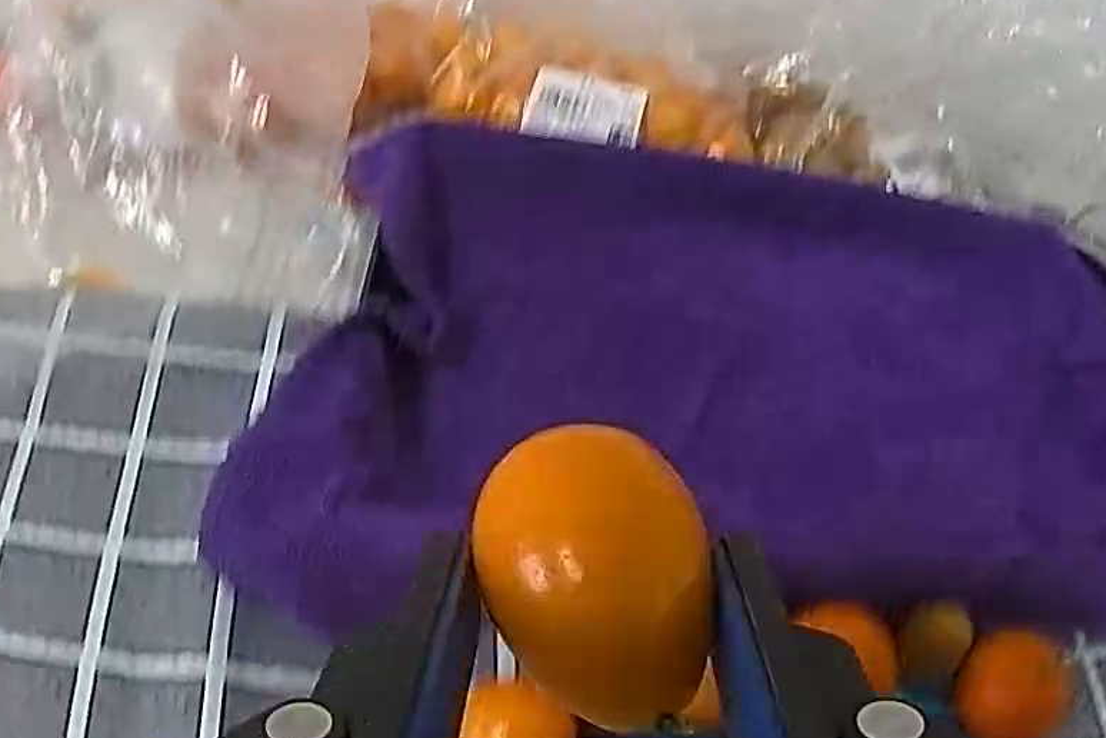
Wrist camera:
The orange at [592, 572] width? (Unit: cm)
I'd estimate 2.9 centimeters.

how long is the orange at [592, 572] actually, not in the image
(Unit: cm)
It's 4.1 centimeters long.

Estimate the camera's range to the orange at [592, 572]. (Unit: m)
The orange at [592, 572] sits about 0.101 meters away.

